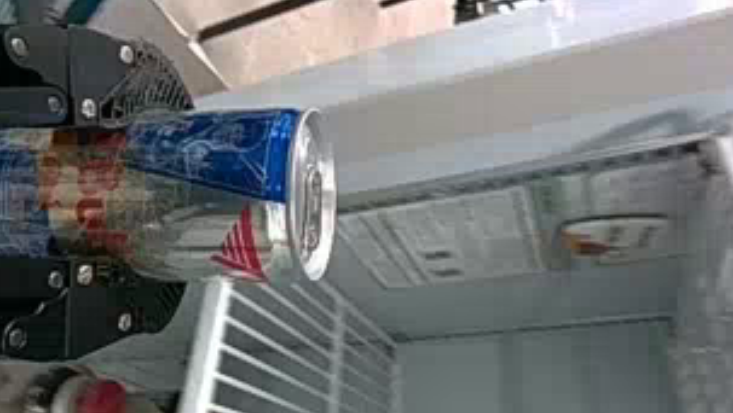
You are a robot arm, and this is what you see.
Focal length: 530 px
Could you tell me how far apart the point at column 620, row 324 and the point at column 518, row 121 really are (centimeters)? Leave out the unit.
=> 33.9
For my depth test, please say which of the point at column 518, row 121 and the point at column 456, row 177 is the farther object.
=> point at column 456, row 177
Estimate the camera's range to the point at column 424, row 380. Give it in centimeters. Leave out the unit.
=> 58.8
How distant is the point at column 170, row 252 from the point at column 456, row 177 (centimeters)? Leave out the unit.
=> 22.2
The point at column 574, row 97 closer than 10 cm to the lens? Return a boolean.
=> False
What depth would a depth sensor at the camera report for the point at column 436, row 206 (centimeters)? Leave out the unit.
=> 35.9
